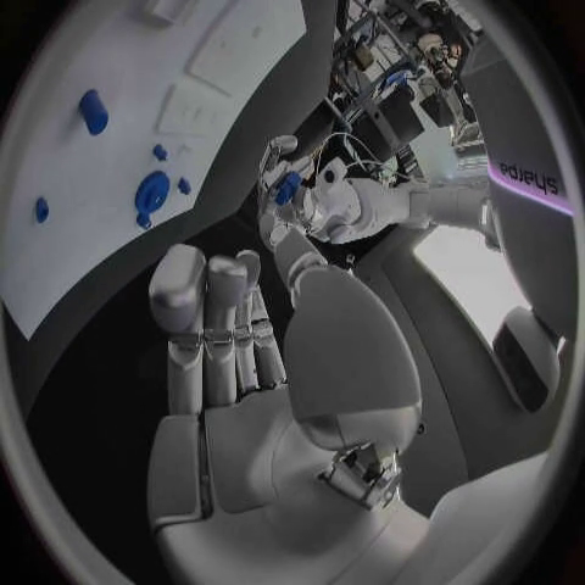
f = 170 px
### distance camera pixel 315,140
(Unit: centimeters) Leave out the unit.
108

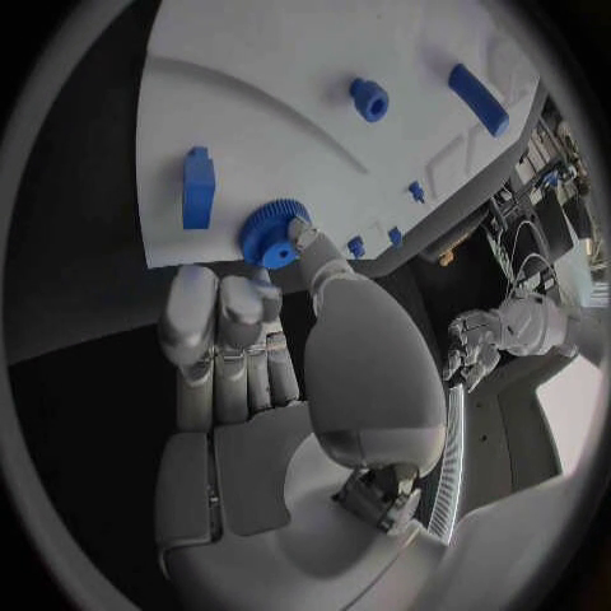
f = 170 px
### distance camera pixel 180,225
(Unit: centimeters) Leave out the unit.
9

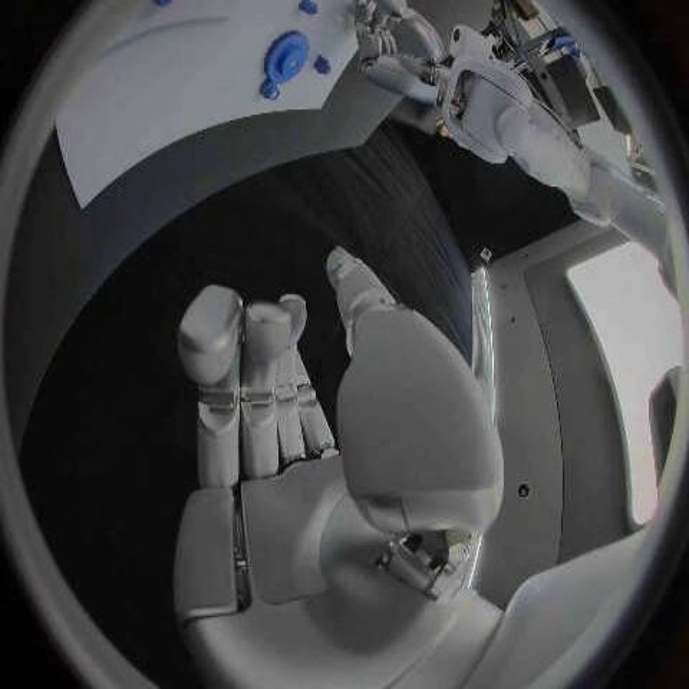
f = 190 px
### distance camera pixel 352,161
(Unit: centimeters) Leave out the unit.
108

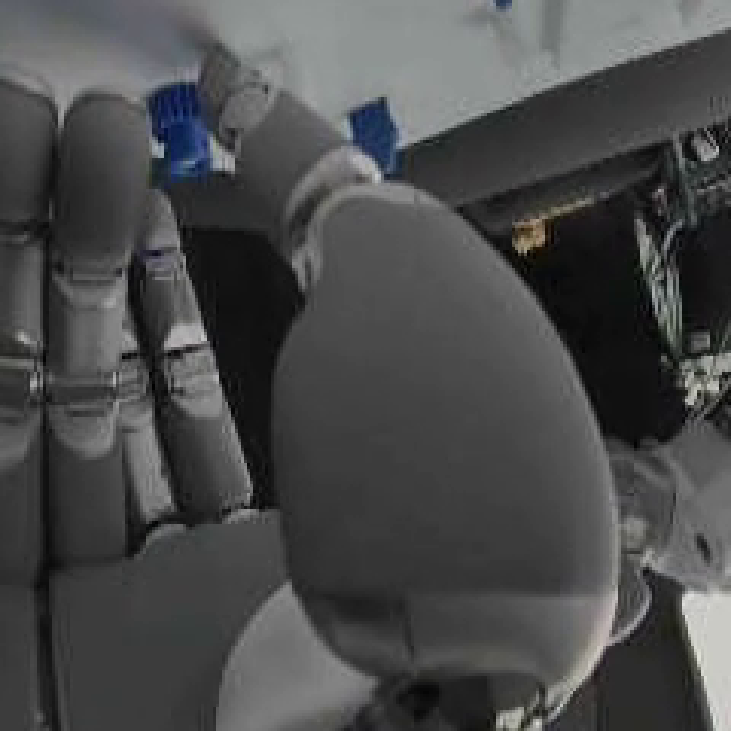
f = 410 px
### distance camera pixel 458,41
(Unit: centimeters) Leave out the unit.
13

